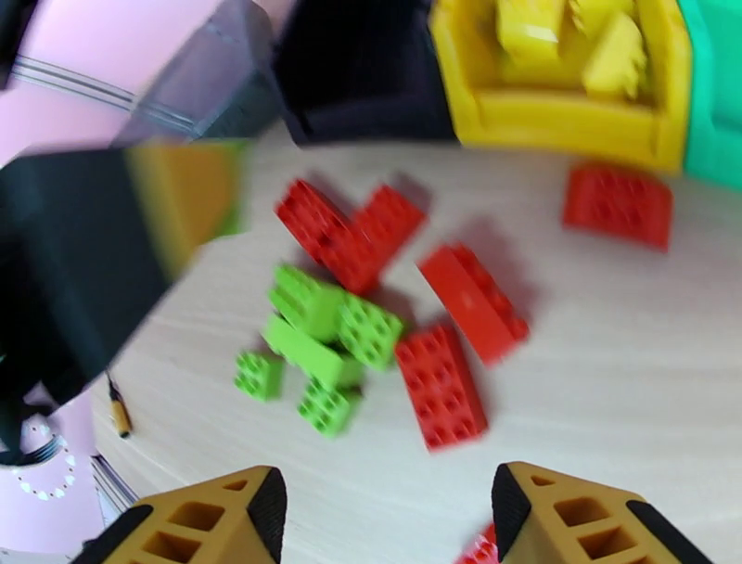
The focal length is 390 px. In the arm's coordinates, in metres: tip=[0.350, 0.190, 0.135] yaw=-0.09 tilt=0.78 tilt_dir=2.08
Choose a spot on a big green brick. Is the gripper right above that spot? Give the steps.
Big green brick: at (333, 368)
Spot straight below the gripper: (502, 410)
Gap right in the image ≈ -0.090 m
Gap up in the image ≈ 0.024 m
Image right, in the arm's axes = (cos(yaw), sin(yaw)) = (cos(-0.09), sin(-0.09)) = (0.996, -0.090)
Image up, in the arm's axes = (-sin(yaw), cos(yaw)) = (0.090, 0.996)
Move = gap right × image right + gap up × image up = -0.090 × (0.996, -0.090) + 0.024 × (0.090, 0.996) = (-0.087, 0.032) m
New position = tip + move = (0.350, 0.190) + (-0.087, 0.032) = (0.263, 0.222) m
Distance to move = √((-0.087)² + 0.032²) = 0.093 m
Lined up (within 0.02 m)? 0.093 ≥ 0.02, so no
